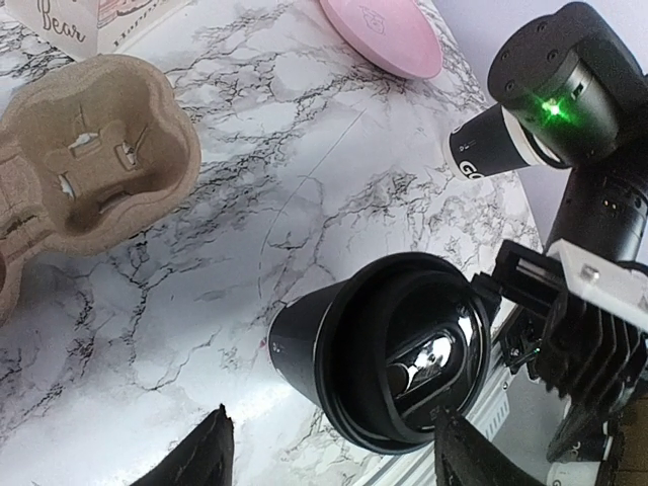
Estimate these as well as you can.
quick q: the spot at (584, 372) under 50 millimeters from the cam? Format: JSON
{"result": false}
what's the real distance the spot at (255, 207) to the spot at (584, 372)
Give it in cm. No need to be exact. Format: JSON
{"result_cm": 21}
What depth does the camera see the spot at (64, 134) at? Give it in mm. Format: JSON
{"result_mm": 151}
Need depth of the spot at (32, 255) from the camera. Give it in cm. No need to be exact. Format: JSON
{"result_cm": 12}
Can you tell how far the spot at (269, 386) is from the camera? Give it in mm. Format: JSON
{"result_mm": 214}
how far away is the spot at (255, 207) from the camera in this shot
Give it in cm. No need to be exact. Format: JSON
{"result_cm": 23}
